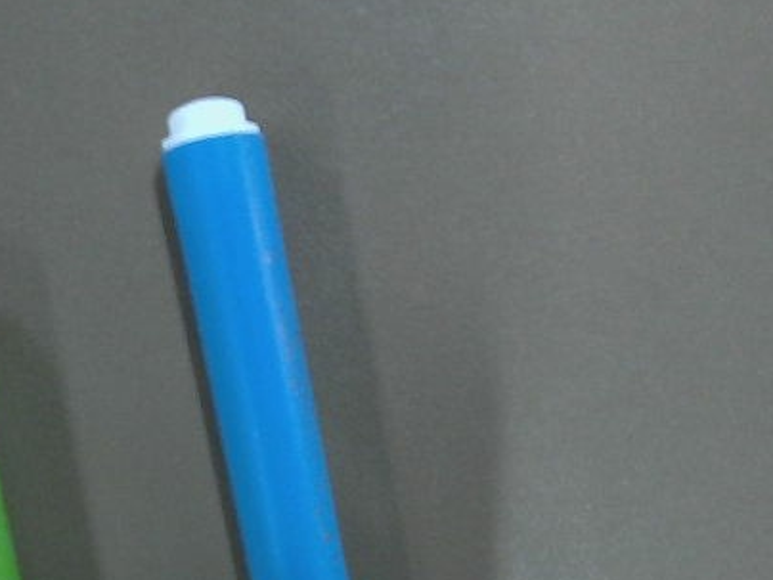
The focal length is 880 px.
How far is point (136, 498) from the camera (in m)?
0.15
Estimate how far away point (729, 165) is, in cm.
14.8
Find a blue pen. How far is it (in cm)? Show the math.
Location: (217, 167)
Edge pixels: (224, 457), (319, 438)
Span in the image = sqrt((319 - 224)^2 + (457 - 438)^2) = 97 px
Physical span ≈ 1.5 cm
Depth = focal length * physical span / span in the image = 880 * 1.5 / 97 = 13.6 cm
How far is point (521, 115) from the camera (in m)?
0.15
